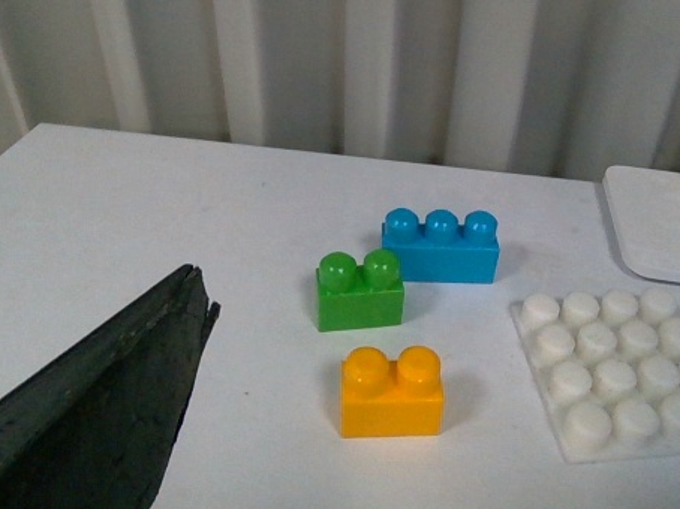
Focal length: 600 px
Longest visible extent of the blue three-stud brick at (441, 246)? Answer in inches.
3.8
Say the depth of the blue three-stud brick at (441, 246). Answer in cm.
48.8
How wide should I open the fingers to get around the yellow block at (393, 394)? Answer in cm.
6.4
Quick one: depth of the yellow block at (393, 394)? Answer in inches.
14.5
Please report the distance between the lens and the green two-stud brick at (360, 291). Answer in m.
0.440
